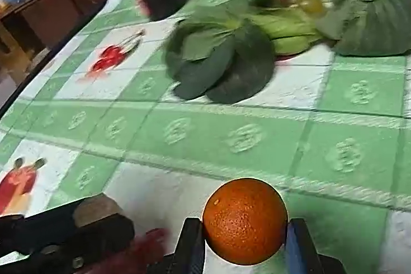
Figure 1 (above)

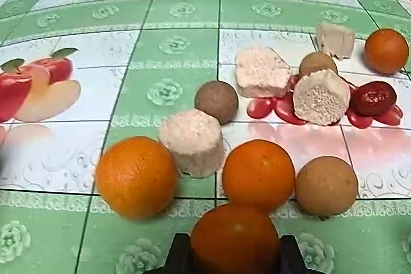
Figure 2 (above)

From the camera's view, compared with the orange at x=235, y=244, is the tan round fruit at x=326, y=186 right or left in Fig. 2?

right

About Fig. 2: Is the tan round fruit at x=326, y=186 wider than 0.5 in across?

yes

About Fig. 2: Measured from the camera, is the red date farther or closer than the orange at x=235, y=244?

farther

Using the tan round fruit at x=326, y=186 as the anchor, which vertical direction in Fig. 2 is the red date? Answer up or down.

up

